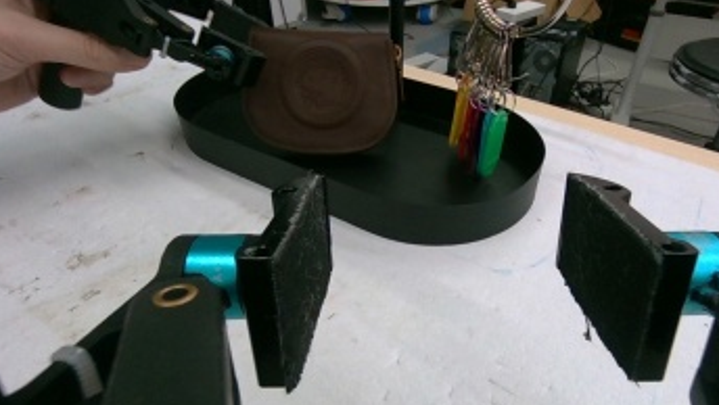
From the viewpoint of this photo, the black oval tray at <408, 176> is 32.5 cm away.
The brown leather pouch at <322, 97> has a width of 10.1 cm.
Seen from the camera, the brown leather pouch at <322, 97> lies at a depth of 30.7 cm.
